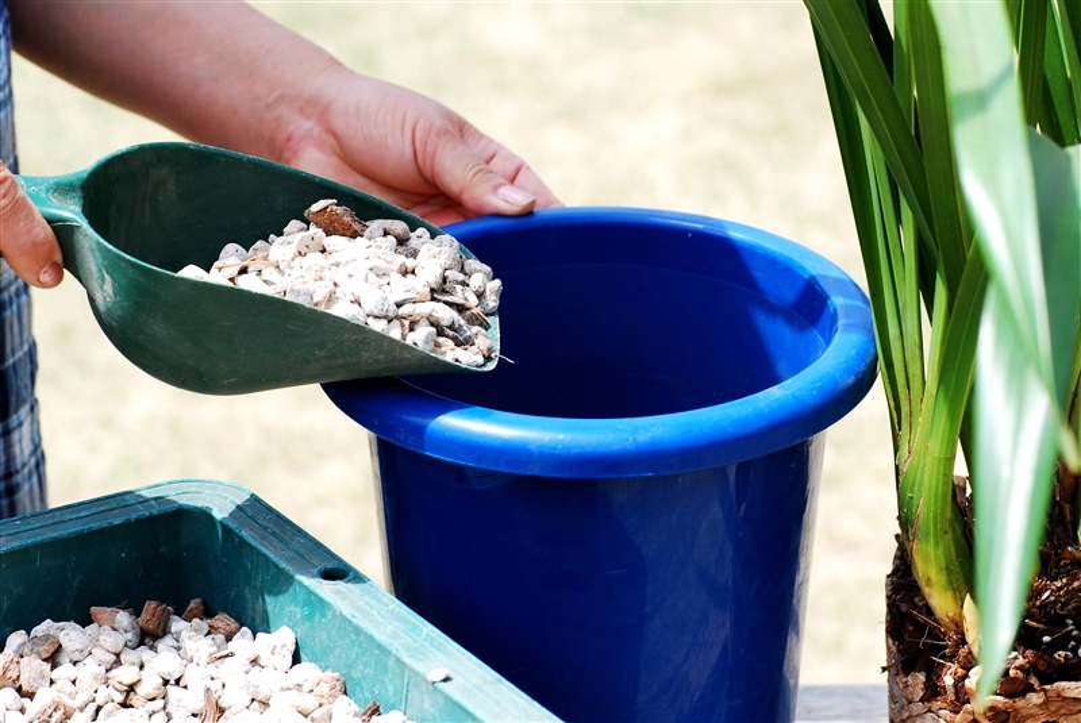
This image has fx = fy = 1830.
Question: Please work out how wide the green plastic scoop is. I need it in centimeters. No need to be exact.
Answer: I'd estimate 10 cm.

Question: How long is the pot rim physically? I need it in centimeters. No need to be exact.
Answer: It's about 21 cm long.

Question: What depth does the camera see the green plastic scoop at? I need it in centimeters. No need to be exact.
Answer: Approximately 72 cm.

